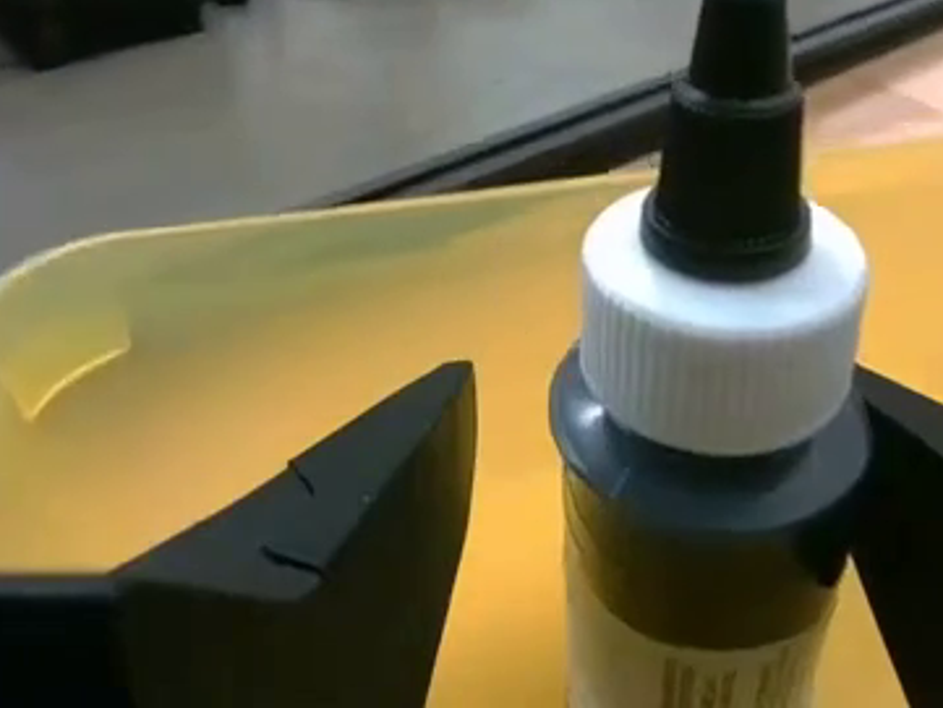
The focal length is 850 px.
Q1. Straight-line distance, gripper fingertips to the dark dropper bottle located at (711, 461)?
A: 0.03m
B: 0.02m
A1. A

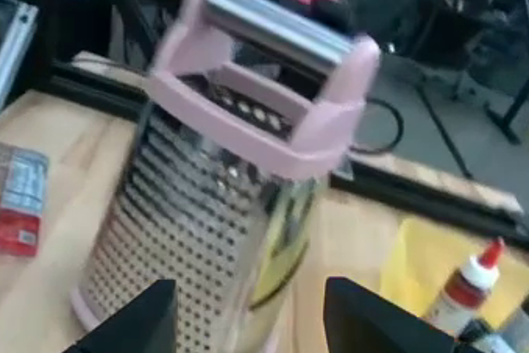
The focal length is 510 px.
Q2. Straight-line distance, gripper fingertips to the grater located at (233, 177)?
A: 0.28m
B: 0.17m
A2. B

